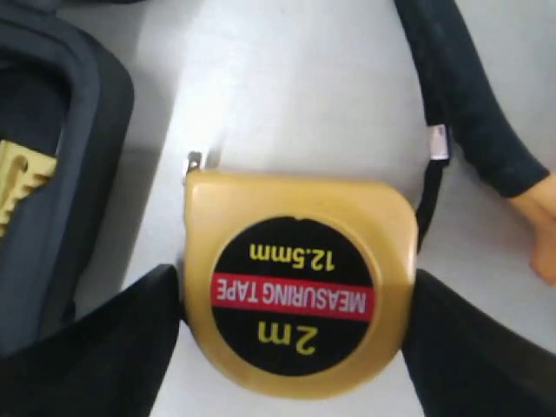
How much farther the spot at (509,247) is than the spot at (447,383) from the camera: 3.0 centimeters.
Comparing how far the spot at (166,104) and the spot at (319,271) are from the camera, the nearer is the spot at (319,271).
The camera sees the spot at (541,160) at a depth of 11.8 centimeters.
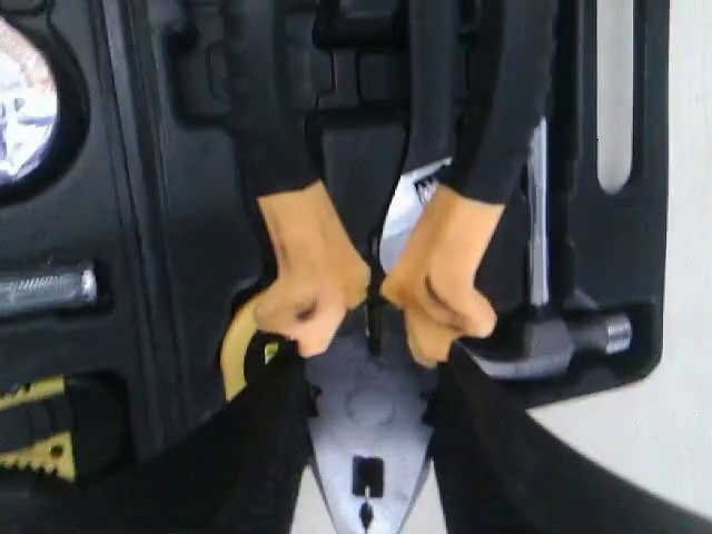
How much farther the spot at (518,269) is than the spot at (435,117) from the camera: 3.3 centimeters.
Comparing how far the spot at (41,97) and the spot at (326,381) are from the camera, the nearer is the spot at (326,381).
The camera sees the spot at (75,413) at a depth of 19.4 centimeters.
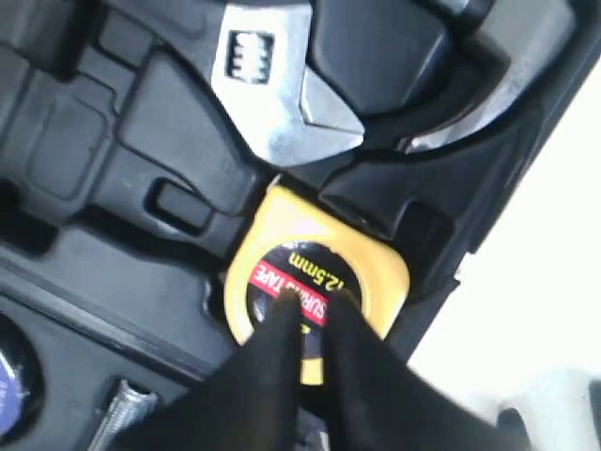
The camera sees the spot at (257,252) at a depth of 15.7 centimeters.
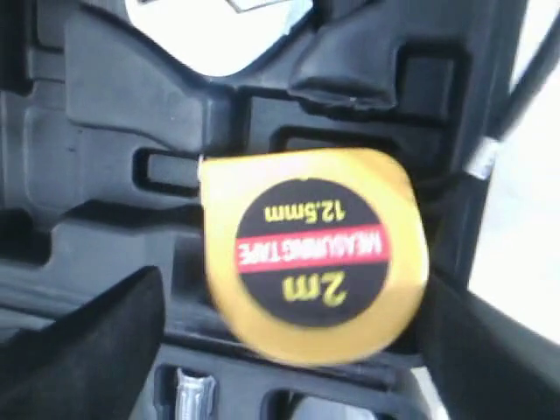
The camera sees the spot at (241,305) at a depth of 10.6 centimeters.
